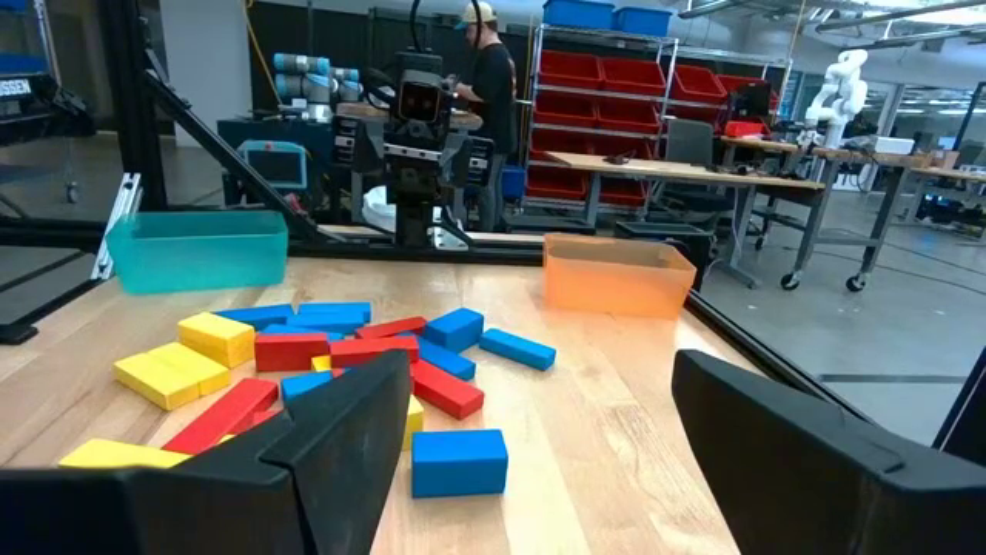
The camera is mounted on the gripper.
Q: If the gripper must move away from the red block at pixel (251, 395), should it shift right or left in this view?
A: Right
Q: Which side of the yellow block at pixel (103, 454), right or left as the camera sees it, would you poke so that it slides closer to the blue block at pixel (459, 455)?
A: Left
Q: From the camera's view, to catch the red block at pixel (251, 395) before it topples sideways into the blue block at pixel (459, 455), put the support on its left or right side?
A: Right
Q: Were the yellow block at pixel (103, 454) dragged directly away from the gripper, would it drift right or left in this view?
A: Left
